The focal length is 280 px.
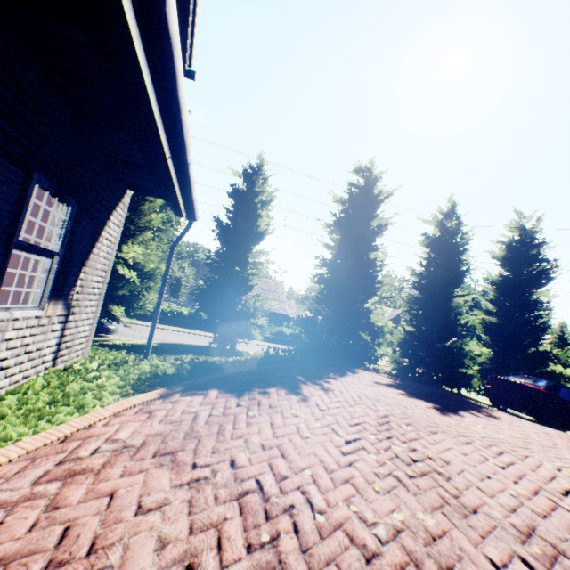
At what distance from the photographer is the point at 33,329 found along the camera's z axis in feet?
12.0

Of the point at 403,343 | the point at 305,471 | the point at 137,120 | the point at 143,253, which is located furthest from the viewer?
the point at 403,343

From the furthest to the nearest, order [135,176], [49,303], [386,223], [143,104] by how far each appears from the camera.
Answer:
[386,223]
[135,176]
[49,303]
[143,104]

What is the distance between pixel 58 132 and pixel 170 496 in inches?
156

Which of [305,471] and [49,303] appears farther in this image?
[49,303]

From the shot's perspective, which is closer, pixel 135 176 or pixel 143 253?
pixel 135 176

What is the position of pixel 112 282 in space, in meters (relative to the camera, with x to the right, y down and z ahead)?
(-6.43, -0.08, 10.63)

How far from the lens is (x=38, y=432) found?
2.88m

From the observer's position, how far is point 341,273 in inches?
530

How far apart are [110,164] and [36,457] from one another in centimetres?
430

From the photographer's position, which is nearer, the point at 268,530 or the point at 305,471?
the point at 268,530

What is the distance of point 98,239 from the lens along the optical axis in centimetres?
497

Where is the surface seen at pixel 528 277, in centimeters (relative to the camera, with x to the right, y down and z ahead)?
(1404, -44, 1642)

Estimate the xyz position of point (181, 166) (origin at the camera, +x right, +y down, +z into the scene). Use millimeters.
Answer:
(-1358, -1556, 3730)

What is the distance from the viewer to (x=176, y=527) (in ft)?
6.38

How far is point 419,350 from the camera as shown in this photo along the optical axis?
15.9 meters

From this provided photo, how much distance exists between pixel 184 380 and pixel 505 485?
4.74m

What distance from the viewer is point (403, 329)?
619 inches

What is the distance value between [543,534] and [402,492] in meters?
1.20

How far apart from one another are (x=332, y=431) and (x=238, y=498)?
1.96 meters

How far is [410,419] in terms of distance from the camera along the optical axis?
16.5 feet

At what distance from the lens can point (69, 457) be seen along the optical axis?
2459 millimetres

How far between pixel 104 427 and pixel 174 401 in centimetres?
109
